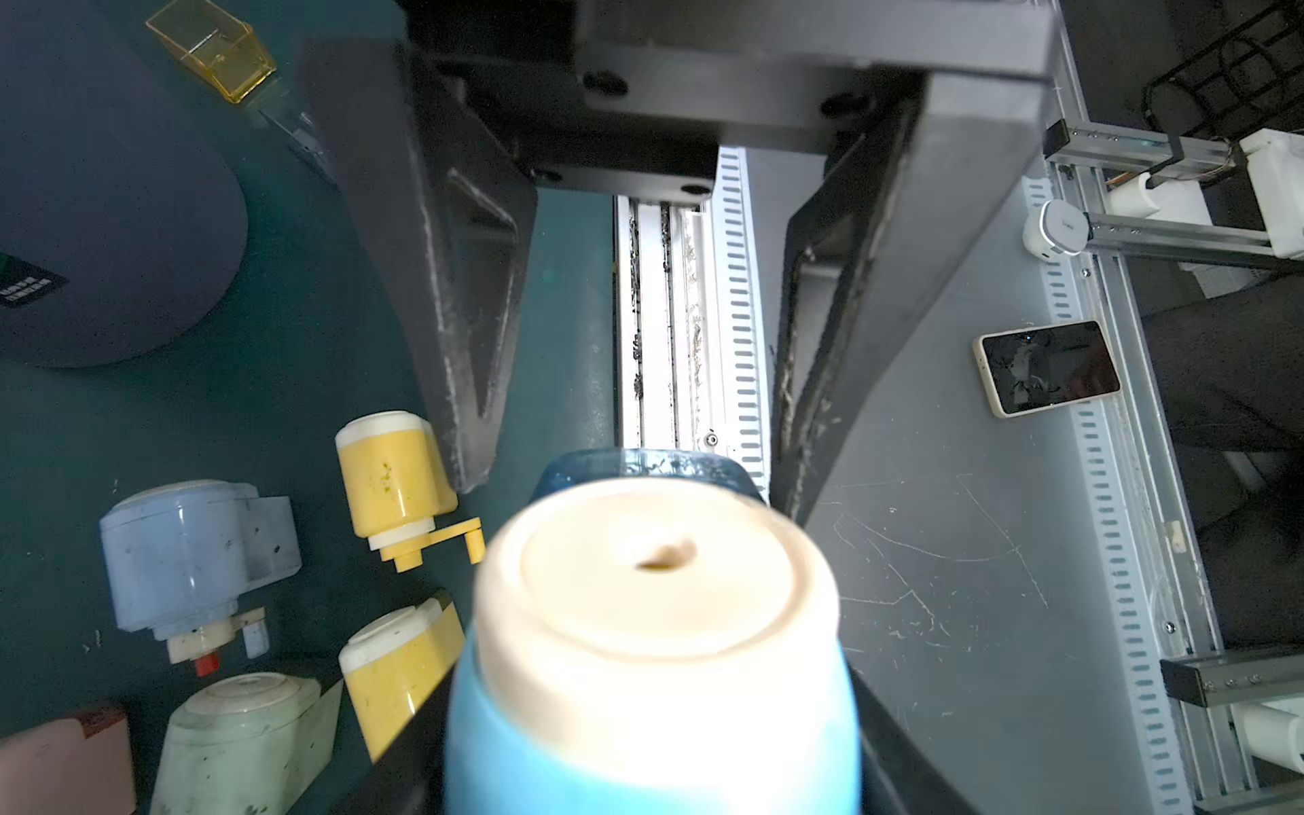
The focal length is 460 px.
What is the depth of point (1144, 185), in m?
0.521
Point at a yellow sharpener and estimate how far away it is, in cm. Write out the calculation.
Location: (391, 462)
Edge pixels: (392, 411), (422, 548)
Size in pixels = √((422 − 392)² + (548 − 411)²) = 140 px
Actual size ≈ 7.8 cm
Distance = focal length × actual size / size in pixels = 460 × 7.8 / 140 = 25.6 cm
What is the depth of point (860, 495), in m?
0.398
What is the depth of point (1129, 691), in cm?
41.1
